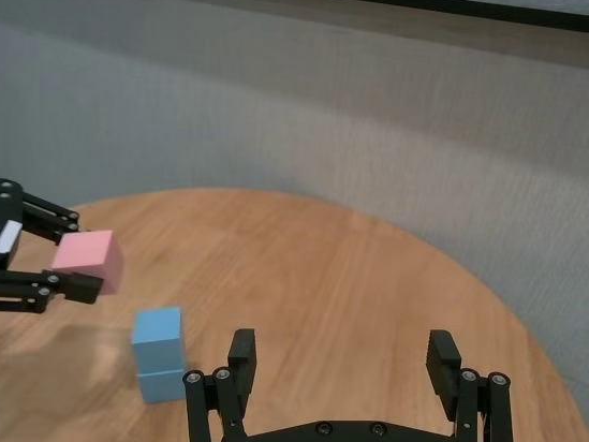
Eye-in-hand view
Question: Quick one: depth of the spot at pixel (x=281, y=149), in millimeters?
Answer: ~554 mm

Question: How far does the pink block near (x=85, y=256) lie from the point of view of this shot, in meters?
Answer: ~0.26 m

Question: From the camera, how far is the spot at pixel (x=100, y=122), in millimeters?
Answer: ~752 mm

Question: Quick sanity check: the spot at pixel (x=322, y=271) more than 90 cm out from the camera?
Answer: no

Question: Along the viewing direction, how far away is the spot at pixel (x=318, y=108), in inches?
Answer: ~20 in

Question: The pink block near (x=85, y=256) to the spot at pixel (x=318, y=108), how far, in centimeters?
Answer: ~32 cm

